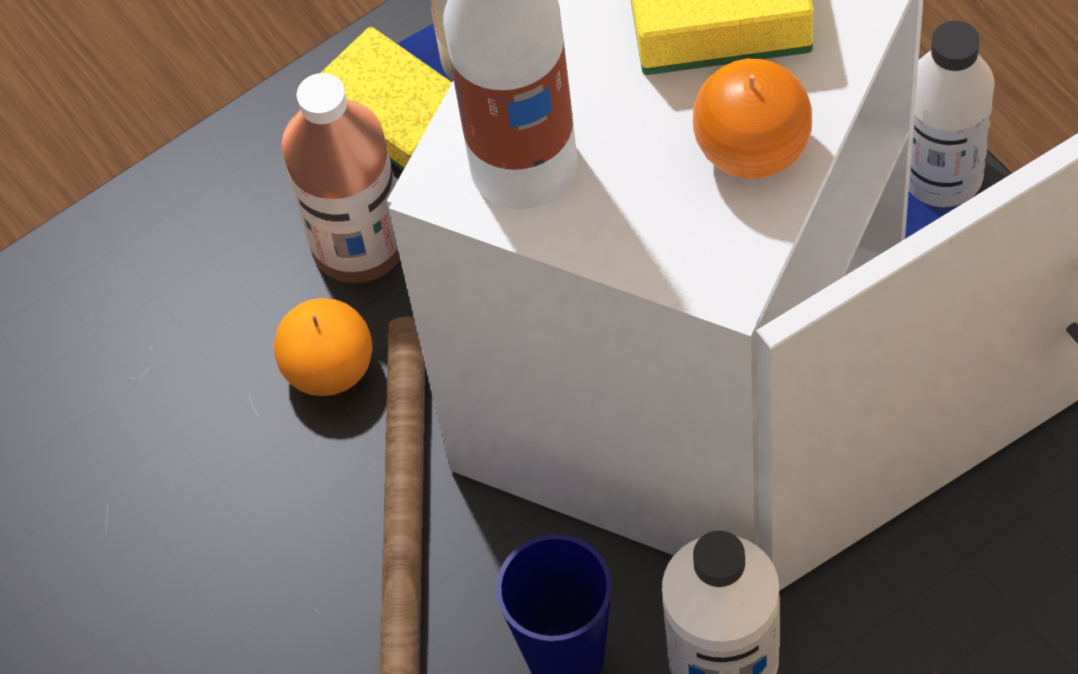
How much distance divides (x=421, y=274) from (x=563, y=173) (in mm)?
119

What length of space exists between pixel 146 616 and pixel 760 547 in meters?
0.397

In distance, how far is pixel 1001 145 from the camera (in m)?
2.634

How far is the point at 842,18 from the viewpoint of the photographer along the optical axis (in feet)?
5.092

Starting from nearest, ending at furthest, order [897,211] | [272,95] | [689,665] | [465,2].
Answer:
[465,2] < [689,665] < [897,211] < [272,95]

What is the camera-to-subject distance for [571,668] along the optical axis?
1669 mm

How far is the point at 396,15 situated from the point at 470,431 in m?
0.391

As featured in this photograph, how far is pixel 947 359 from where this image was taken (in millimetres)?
1602

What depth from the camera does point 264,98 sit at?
1953 millimetres

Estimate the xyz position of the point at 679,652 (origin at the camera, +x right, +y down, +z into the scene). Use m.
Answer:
(0.084, 0.190, 1.653)

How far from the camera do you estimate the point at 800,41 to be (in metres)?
1.531

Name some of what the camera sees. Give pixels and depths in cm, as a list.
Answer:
- cup [557, 604]: 171.2 cm

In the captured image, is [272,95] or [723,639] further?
[272,95]

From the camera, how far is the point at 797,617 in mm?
1727

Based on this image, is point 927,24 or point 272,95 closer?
point 272,95

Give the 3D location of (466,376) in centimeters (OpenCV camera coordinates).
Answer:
(-4.3, 2.4, 165.6)

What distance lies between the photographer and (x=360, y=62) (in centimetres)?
191.8

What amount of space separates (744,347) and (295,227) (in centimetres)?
51.6
